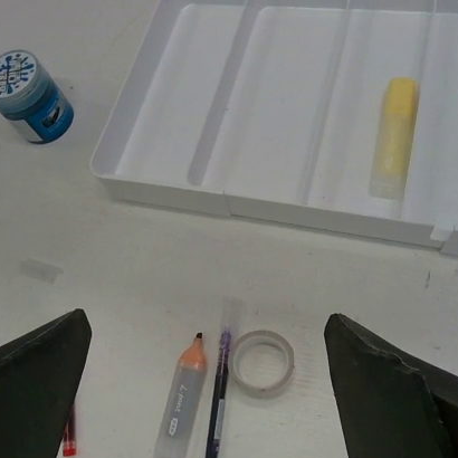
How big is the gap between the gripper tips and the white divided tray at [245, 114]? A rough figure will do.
approx. 13 inches
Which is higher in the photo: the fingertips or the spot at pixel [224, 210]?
the spot at pixel [224, 210]
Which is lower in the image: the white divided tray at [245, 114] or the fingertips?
the fingertips
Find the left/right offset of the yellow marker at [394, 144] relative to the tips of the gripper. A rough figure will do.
right by 6 inches
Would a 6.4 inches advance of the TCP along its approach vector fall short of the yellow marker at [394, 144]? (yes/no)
yes
